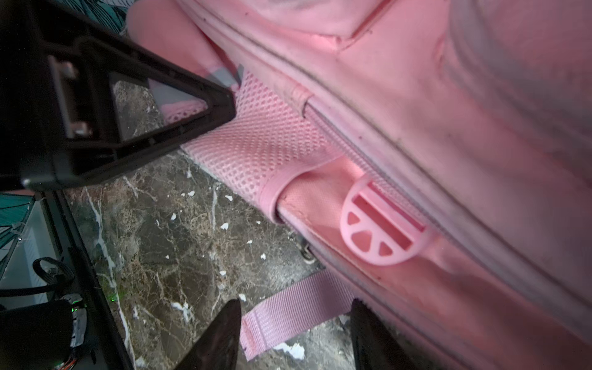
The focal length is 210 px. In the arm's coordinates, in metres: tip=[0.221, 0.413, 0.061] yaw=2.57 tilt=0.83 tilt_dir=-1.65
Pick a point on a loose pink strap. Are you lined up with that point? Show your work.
Loose pink strap: pixel (288, 310)
Going straight down, the gripper lands at: (322, 292)
Gap right in the picture ≈ -0.024 m
Gap up in the picture ≈ -0.012 m
Picture right, in the arm's axes = (cos(yaw), sin(yaw)) = (cos(2.57), sin(2.57)) = (-0.841, 0.541)
Picture up, in the arm's axes = (-sin(yaw), cos(yaw)) = (-0.541, -0.841)
Move = gap right × picture right + gap up × picture up = -0.024 × (-0.841, 0.541) + (-0.012) × (-0.541, -0.841) = (0.027, -0.003) m
New position = tip + move = (0.221, 0.413) + (0.027, -0.003) = (0.248, 0.410) m
Length of the move = √(0.027² + (-0.003)²) = 0.027 m
Lined up (within 0.02 m)? 0.027 ≥ 0.02, so no
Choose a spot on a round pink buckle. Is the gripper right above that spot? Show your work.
Round pink buckle: pixel (381, 224)
Going straight down, the gripper lands at: (322, 292)
Gap right in the picture ≈ 0.041 m
Gap up in the picture ≈ 0.034 m
Picture right, in the arm's axes = (cos(yaw), sin(yaw)) = (cos(2.57), sin(2.57)) = (-0.841, 0.541)
Picture up, in the arm's axes = (-sin(yaw), cos(yaw)) = (-0.541, -0.841)
Move = gap right × picture right + gap up × picture up = 0.041 × (-0.841, 0.541) + 0.034 × (-0.541, -0.841) = (-0.053, -0.006) m
New position = tip + move = (0.221, 0.413) + (-0.053, -0.006) = (0.168, 0.407) m
Length of the move = √((-0.053)² + (-0.006)²) = 0.053 m
Lined up (within 0.02 m)? 0.053 ≥ 0.02, so no
